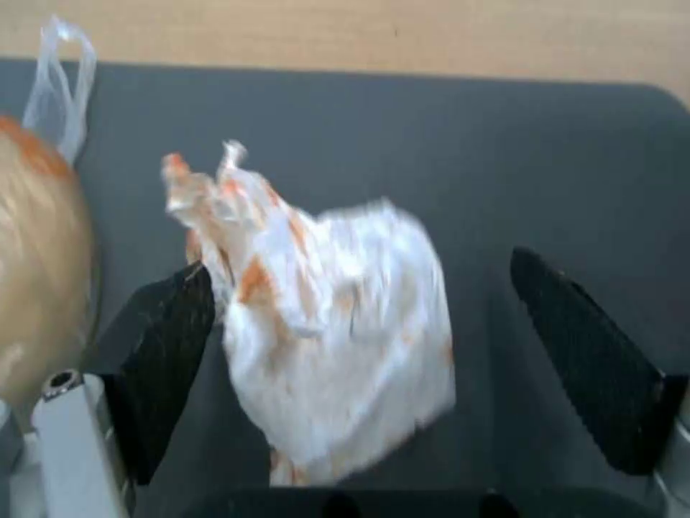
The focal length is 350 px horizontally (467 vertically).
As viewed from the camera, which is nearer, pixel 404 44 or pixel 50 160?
pixel 50 160

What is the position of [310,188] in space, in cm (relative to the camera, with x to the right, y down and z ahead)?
(-1.5, -2.2, 14.9)

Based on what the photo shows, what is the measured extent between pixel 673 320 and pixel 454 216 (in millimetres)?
82

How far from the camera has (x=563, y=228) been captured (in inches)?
5.76

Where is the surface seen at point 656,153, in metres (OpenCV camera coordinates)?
(0.158, -0.040, 0.177)

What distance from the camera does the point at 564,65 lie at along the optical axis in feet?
0.722

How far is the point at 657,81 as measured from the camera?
8.52 inches

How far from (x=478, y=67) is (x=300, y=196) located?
0.451 feet

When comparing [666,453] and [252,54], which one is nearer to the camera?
[666,453]

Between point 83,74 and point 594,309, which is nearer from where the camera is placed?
point 594,309

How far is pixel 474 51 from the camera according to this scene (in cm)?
22.3

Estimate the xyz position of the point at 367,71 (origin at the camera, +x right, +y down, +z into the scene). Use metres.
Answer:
(0.013, -0.081, 0.202)

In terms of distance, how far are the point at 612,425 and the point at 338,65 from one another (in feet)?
0.592

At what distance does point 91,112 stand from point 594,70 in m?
0.287

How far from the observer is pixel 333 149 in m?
0.164

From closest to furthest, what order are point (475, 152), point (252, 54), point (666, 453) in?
point (666, 453), point (475, 152), point (252, 54)

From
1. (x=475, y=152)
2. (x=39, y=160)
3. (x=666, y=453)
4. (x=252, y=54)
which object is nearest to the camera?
(x=666, y=453)

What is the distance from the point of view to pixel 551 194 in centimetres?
15.7

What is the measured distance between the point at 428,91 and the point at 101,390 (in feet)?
0.592

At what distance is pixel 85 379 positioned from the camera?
7.0 centimetres

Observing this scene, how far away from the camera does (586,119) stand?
0.190 meters

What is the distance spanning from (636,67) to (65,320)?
0.315m

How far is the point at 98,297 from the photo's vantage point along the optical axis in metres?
0.119
